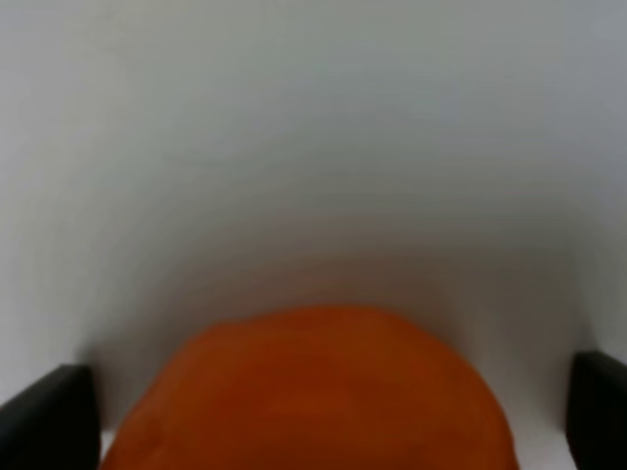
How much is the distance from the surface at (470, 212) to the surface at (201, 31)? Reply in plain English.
Estimated: 6.3 centimetres.
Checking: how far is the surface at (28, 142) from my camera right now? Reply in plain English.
I'd say 11.5 centimetres.
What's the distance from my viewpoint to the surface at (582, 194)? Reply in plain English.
12.0 centimetres.
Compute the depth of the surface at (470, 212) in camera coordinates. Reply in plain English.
It's about 12.1 centimetres away.
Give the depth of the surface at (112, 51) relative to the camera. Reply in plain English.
It's 11.0 centimetres away.
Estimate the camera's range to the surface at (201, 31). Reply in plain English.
Roughly 10.9 centimetres from the viewpoint.
